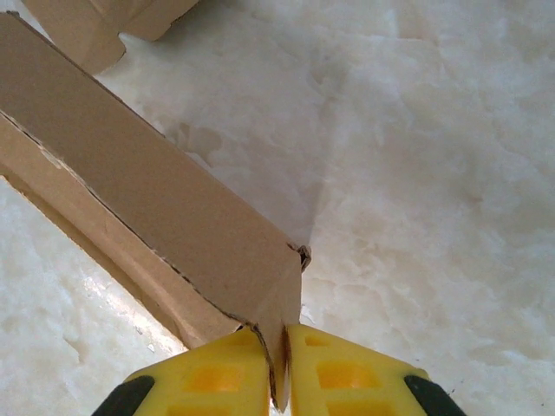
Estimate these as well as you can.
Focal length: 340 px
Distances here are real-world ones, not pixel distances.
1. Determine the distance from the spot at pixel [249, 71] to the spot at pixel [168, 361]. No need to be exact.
26 cm.
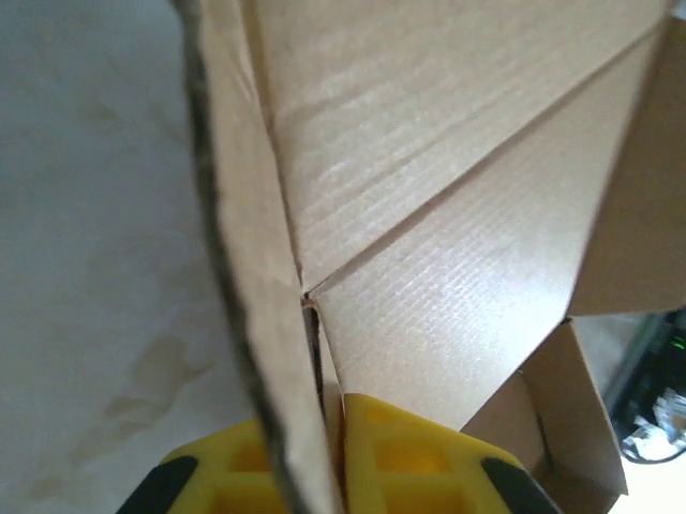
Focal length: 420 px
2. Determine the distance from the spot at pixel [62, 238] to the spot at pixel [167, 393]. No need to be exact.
8 cm.
